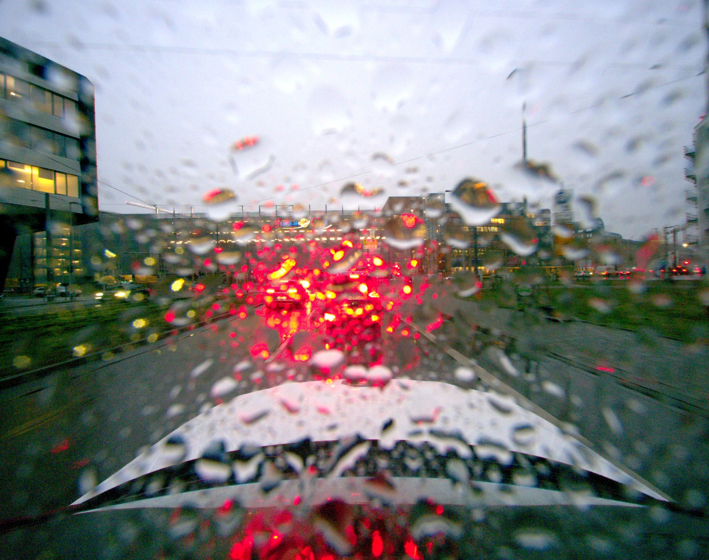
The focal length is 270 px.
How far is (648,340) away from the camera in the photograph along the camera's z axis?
540 cm

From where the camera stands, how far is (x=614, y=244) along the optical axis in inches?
281

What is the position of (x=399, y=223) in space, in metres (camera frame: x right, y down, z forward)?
(4.66, -6.37, 31.14)

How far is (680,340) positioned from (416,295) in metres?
13.6

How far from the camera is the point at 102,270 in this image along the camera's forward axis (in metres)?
26.2

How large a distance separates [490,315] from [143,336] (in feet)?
34.4

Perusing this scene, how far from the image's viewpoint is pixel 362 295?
8297 millimetres

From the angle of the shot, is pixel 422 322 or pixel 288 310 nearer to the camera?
pixel 422 322

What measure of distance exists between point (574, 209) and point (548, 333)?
385 cm

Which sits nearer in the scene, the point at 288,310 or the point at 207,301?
the point at 288,310

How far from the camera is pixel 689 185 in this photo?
20.2ft

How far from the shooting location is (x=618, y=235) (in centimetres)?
709

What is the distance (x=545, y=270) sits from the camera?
797cm

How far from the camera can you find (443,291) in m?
21.2

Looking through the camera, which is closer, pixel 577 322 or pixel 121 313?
pixel 577 322

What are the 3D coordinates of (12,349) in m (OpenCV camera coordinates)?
(-7.56, 1.53, 5.78)

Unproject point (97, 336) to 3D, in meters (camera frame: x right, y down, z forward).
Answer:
(-6.78, 1.49, 6.87)

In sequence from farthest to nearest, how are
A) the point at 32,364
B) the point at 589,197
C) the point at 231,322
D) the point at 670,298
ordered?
the point at 670,298 → the point at 231,322 → the point at 589,197 → the point at 32,364

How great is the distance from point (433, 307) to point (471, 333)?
5070 millimetres

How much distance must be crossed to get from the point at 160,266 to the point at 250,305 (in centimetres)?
3735

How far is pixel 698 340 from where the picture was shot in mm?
5143

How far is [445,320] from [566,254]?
4.12 m

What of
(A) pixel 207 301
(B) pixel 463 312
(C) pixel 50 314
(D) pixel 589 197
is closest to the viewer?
(D) pixel 589 197
